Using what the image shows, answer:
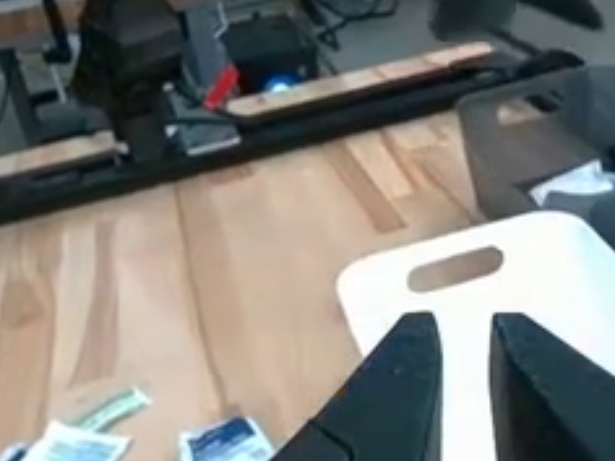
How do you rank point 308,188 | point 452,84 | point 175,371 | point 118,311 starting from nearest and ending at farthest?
1. point 175,371
2. point 118,311
3. point 308,188
4. point 452,84

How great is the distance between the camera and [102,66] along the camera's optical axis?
0.76 metres

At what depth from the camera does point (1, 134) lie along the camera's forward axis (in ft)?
7.93

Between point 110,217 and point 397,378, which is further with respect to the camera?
point 110,217

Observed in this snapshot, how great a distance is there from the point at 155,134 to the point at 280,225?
0.19 metres

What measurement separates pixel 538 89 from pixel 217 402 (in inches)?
13.80

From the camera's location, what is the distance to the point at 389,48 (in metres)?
3.42

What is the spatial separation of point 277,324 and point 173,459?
12.3 cm

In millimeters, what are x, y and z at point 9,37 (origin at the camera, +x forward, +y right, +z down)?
(1767, -593, -389)

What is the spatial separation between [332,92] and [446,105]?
0.13m

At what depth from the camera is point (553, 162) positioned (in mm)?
665

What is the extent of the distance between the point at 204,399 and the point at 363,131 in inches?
15.20

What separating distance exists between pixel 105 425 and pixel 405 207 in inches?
11.25

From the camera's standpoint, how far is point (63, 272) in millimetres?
684

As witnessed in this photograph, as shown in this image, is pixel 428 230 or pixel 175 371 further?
pixel 428 230

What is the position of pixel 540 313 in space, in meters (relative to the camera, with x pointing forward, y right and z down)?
(0.463, 0.131, 0.047)

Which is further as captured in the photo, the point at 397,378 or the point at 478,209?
the point at 478,209

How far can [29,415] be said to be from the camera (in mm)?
531

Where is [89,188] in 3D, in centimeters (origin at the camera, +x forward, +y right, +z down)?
(79.1, -19.4, -3.8)

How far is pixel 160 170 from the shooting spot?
0.80m

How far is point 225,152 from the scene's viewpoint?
0.80 m

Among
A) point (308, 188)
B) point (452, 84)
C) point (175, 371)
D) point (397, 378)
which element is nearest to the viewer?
point (397, 378)

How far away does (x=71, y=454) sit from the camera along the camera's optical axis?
0.49 meters
